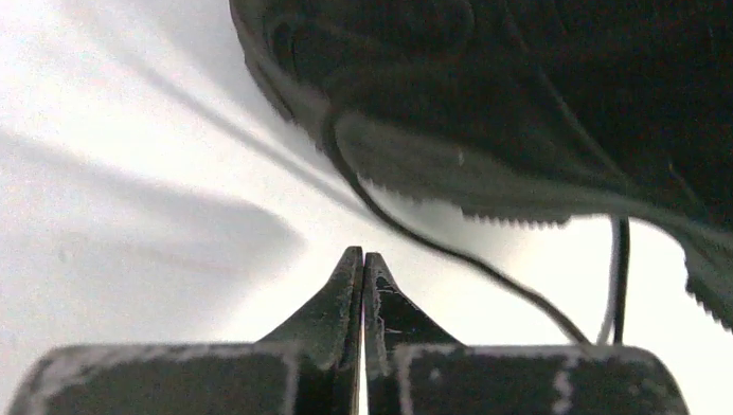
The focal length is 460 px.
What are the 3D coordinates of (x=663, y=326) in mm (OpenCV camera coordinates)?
(138, 55, 208)

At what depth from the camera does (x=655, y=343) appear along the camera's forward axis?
20.5 cm

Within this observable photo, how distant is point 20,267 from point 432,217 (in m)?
0.145

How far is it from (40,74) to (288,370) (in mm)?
174

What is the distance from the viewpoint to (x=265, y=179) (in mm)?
172

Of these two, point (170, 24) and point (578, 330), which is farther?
point (578, 330)

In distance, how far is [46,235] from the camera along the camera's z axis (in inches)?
5.88

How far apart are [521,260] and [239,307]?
0.384ft

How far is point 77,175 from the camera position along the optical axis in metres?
0.155

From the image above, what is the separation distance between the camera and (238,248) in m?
0.165

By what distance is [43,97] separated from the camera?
15.6 cm

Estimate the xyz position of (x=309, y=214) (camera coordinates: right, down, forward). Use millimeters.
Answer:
(-21, 3, 174)

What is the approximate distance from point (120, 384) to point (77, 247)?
142mm

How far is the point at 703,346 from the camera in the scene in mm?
212

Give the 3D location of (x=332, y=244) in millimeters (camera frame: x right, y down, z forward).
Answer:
(-13, 14, 174)

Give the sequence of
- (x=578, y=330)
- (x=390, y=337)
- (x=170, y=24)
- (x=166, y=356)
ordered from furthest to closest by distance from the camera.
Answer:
(x=578, y=330) → (x=170, y=24) → (x=390, y=337) → (x=166, y=356)

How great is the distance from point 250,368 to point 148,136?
15.2 cm

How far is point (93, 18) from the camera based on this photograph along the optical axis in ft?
0.543

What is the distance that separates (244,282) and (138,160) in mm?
57

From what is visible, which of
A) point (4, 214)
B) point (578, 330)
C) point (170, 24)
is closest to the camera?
point (4, 214)

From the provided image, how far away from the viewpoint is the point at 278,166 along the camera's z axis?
174mm

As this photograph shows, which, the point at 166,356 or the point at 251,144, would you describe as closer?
the point at 166,356

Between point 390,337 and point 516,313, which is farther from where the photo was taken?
point 516,313
